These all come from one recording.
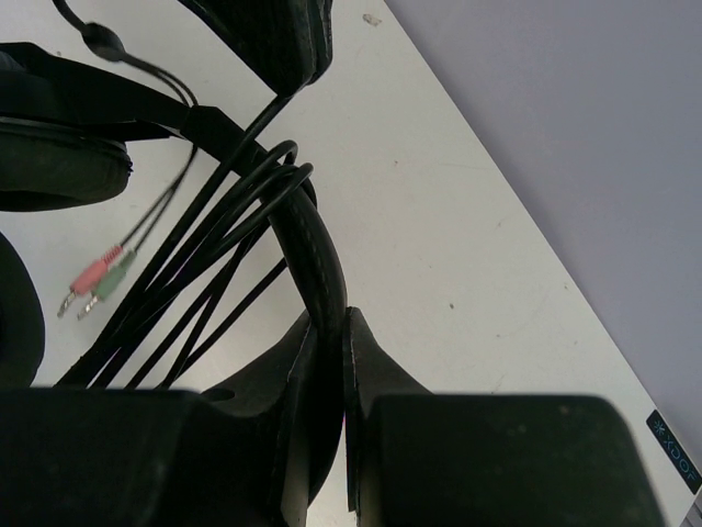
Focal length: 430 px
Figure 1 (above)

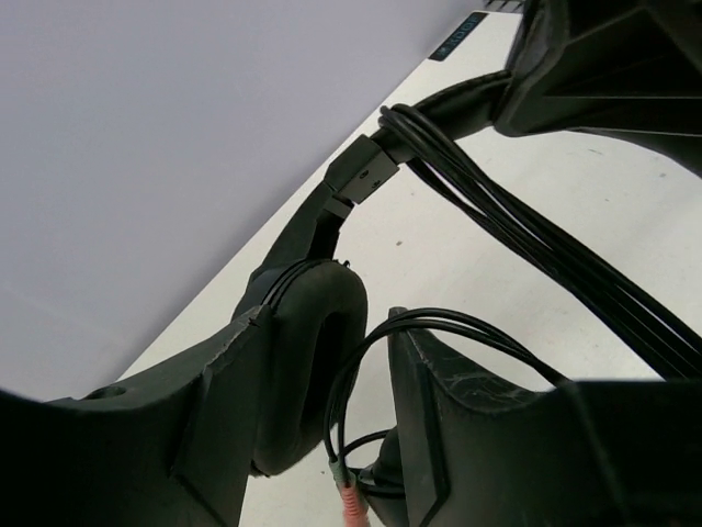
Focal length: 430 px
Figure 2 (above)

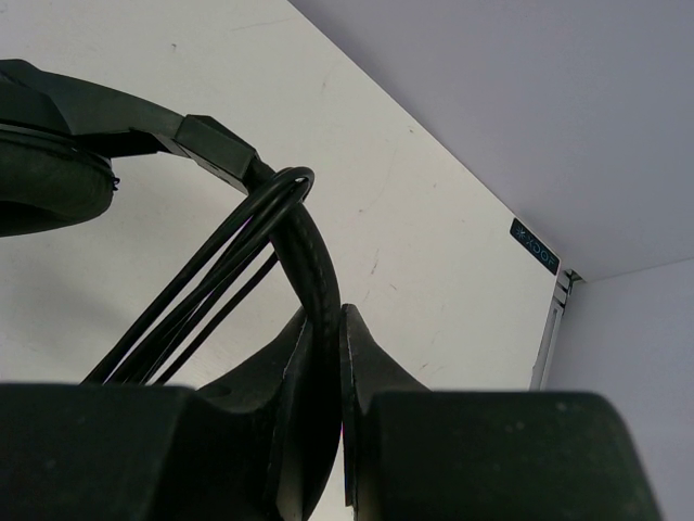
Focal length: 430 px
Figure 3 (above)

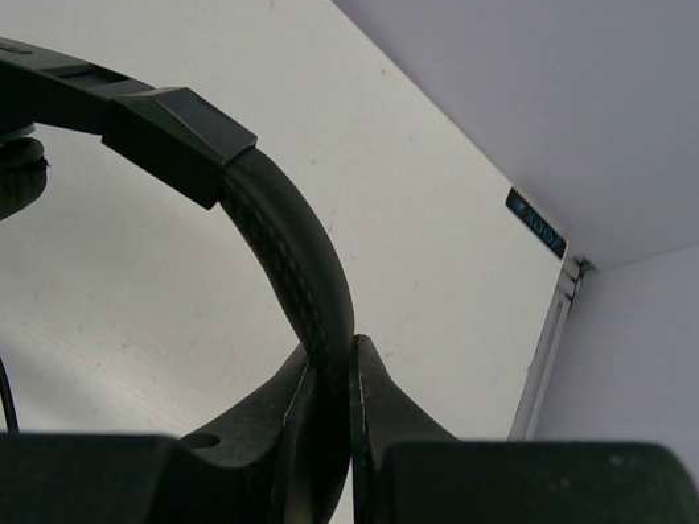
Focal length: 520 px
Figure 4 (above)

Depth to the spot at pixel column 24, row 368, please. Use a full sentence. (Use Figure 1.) From the look of it, the spot at pixel column 24, row 368 is 0.157 metres from the camera.
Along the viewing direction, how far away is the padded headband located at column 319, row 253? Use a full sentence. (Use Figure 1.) The camera sees the padded headband located at column 319, row 253 at a depth of 0.123 metres.
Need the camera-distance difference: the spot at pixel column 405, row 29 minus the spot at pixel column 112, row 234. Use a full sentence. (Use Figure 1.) The front-to-back separation from the spot at pixel column 112, row 234 back to the spot at pixel column 405, row 29 is 0.291 metres.
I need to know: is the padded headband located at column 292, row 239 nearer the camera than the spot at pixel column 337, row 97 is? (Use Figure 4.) Yep.
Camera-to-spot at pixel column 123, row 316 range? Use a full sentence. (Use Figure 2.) The camera is separated from the spot at pixel column 123, row 316 by 0.612 metres.
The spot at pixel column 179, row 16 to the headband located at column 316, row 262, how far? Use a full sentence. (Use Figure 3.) The segment joining the spot at pixel column 179, row 16 and the headband located at column 316, row 262 has a length of 0.458 metres.
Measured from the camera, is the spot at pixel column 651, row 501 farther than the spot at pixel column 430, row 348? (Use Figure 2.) Nope.
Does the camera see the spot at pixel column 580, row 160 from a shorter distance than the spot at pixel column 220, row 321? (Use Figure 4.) Nope.
